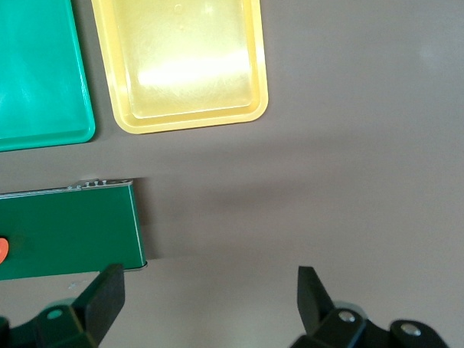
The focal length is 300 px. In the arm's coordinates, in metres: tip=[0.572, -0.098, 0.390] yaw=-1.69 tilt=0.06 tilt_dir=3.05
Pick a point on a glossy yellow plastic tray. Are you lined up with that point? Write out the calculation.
Glossy yellow plastic tray: at (182, 41)
Where the gripper would land: (224, 160)
Offset right in the image ≈ -0.070 m
Offset up in the image ≈ 0.208 m
Image right, in the arm's axes = (cos(yaw), sin(yaw)) = (cos(-1.69), sin(-1.69)) = (-0.119, -0.993)
Image up, in the arm's axes = (-sin(yaw), cos(yaw)) = (0.993, -0.119)
Move = offset right × image right + offset up × image up = -0.070 × (-0.119, -0.993) + 0.208 × (0.993, -0.119) = (0.215, 0.045) m
Target = tip + move = (0.572, -0.098) + (0.215, 0.045) = (0.787, -0.053) m
Distance to move = √(0.215² + 0.045²) = 0.220 m
Lined up (within 0.02 m)? 0.220 ≥ 0.02, so no
